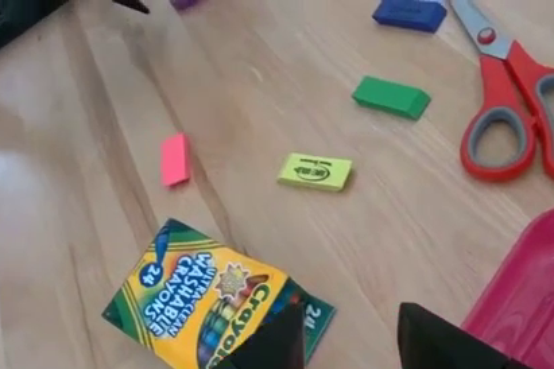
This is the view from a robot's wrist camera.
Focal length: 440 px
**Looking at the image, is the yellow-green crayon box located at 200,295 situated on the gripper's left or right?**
left

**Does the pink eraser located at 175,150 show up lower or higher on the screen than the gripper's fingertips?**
higher

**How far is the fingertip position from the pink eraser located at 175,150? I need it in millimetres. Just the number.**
259

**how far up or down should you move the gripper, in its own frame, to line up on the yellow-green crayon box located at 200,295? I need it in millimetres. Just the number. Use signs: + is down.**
55

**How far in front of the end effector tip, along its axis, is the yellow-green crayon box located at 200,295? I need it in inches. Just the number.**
4.7

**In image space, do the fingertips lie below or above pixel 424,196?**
below

